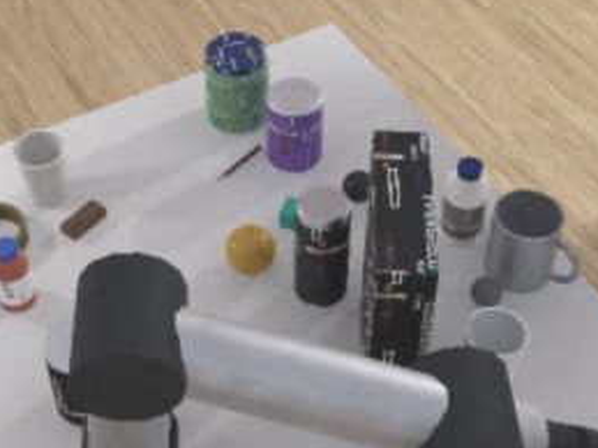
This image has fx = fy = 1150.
<question>What is the true 3D distance from the can at (294,125) to the spot at (176,352)?</question>
<answer>0.60 metres.</answer>
<question>Work out how far the spot at (211,63) is from the mug at (527,257).</question>
<answer>0.48 metres.</answer>
<question>What's the depth to the can at (294,125)?</question>
<answer>1.46 metres.</answer>
<question>I'm checking: the mug at (527,257) further than 3 metres from the camera? Reply YES or NO.</question>
<answer>NO.</answer>
<question>camera to the bottle at (12,275) distance pls</question>
<answer>1.32 metres.</answer>
<question>Range to the spot at (299,109)?</question>
<answer>1.45 metres.</answer>
<question>Which of the spot at (580,229) or the spot at (481,287) is the shorter distance from the camera?</question>
<answer>The spot at (481,287).</answer>
<question>Which of the two, the spot at (176,352) or the spot at (211,63), is further from the camera?</question>
<answer>The spot at (211,63).</answer>
